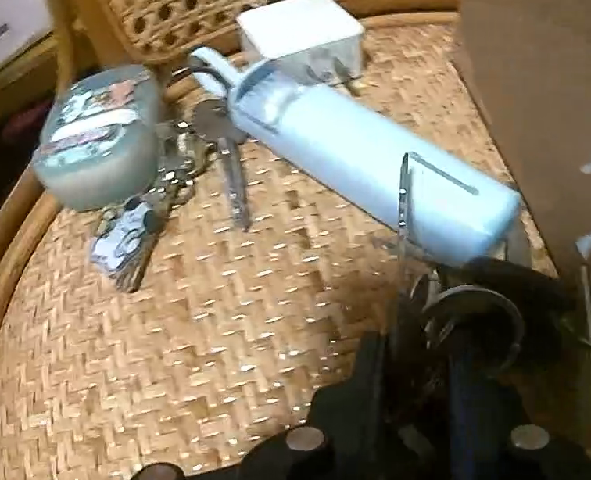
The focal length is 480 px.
> Looking at this photo, what's the depth of the surface at (245, 363)?
14.7 centimeters
> How far does the camera sit from the surface at (223, 355)?
14.9 centimeters
> How far is the surface at (444, 90) from where the picture was taken?
20.0 centimeters
> Compared to the surface at (365, 412), how much farther from the lens is the surface at (508, 130)?
7.3 centimeters
> How long would a straight line from the surface at (223, 355) to the surface at (560, 104) be?
13.0 centimeters
> What is the depth value of the surface at (266, 141)?
17.9 centimeters
> The surface at (245, 363) is how far from the surface at (508, 130)?
12.5 centimeters
